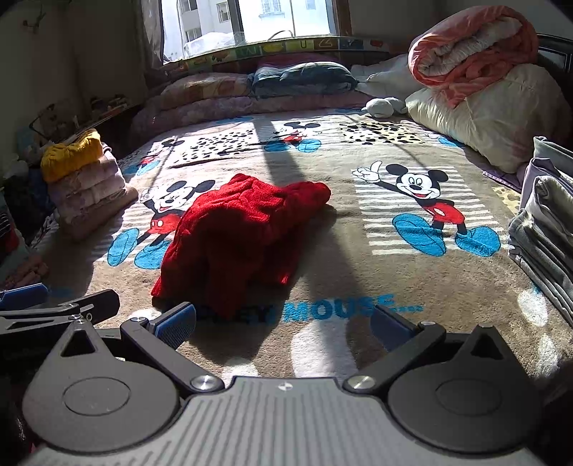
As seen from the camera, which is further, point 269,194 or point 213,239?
point 269,194

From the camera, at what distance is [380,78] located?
1.151 meters

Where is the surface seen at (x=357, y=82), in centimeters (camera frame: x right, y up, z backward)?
(40.2, 85.5, -121.0)

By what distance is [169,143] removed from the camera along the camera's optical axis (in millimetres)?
1127

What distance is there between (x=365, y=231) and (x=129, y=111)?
6.507 ft

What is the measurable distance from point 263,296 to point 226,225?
11.5cm

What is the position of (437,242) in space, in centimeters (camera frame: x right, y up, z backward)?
(27.0, -0.1, -41.0)

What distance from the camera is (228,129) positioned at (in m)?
1.120

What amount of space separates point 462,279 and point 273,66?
158.1 centimetres

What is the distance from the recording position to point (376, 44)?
137.0 cm

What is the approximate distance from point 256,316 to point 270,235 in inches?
4.82

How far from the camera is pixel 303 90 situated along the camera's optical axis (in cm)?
126.1

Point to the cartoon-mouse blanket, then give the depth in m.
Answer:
(411,287), 0.349 m

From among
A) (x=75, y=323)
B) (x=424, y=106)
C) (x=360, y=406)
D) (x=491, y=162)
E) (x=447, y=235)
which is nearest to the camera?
(x=360, y=406)

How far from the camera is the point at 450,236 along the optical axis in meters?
0.415

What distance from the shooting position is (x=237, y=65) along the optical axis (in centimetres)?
152.5

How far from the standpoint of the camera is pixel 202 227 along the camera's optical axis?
36.7 cm

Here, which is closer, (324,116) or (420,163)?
(420,163)
